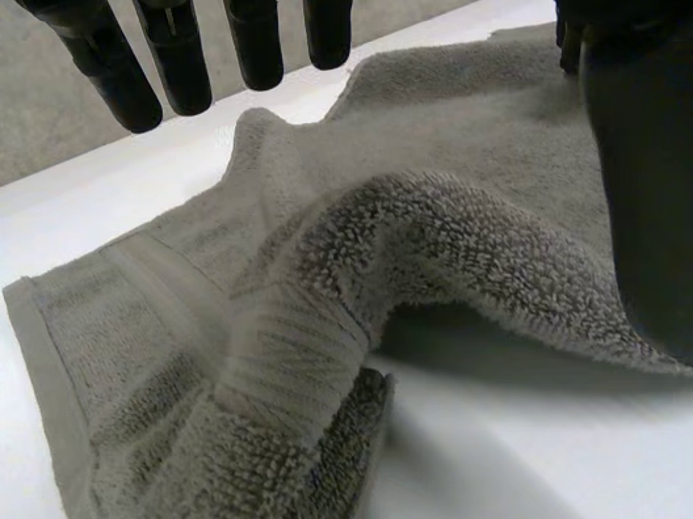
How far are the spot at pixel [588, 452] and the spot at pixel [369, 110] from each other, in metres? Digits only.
0.342
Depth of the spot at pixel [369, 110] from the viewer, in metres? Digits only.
0.439
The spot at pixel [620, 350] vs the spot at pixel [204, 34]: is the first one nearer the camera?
yes
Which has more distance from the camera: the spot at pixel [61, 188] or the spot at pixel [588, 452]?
spot at pixel [61, 188]
